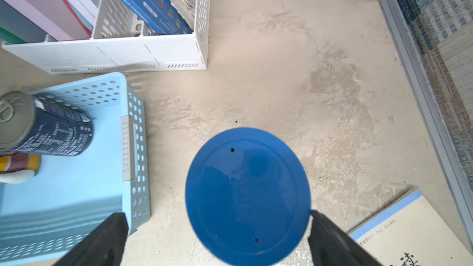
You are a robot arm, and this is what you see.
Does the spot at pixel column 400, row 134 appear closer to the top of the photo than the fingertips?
yes
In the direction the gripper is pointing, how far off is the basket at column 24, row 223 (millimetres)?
150 mm
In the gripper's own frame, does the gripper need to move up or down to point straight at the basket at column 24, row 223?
down
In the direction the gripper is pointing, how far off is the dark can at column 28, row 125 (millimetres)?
154 mm
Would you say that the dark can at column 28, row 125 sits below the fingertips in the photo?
no
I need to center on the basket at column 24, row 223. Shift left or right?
left
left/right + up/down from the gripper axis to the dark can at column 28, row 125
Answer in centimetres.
24.7 cm to the left; 3.4 cm down
